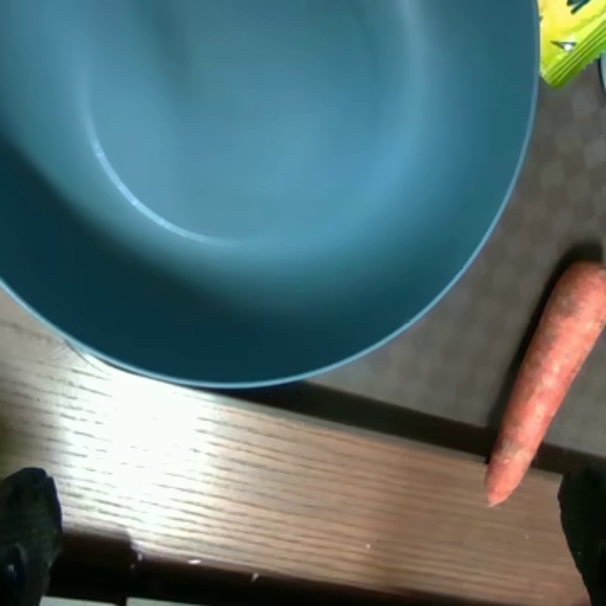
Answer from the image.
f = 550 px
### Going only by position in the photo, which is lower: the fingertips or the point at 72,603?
The point at 72,603

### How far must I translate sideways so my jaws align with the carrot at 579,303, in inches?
5.2 in to the right

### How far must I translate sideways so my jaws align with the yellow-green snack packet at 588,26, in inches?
4.2 in to the right

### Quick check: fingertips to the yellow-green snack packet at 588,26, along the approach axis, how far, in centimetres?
Approx. 15.7 cm

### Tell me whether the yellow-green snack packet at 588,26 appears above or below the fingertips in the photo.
Above

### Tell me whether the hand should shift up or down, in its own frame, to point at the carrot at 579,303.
Down

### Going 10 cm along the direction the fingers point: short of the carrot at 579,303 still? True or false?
True

